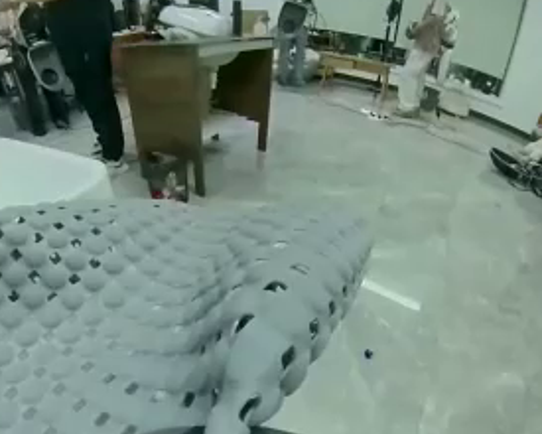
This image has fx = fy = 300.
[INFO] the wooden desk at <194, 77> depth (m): 1.3
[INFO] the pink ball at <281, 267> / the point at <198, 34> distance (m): not in frame
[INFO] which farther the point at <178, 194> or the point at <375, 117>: point at <375, 117>
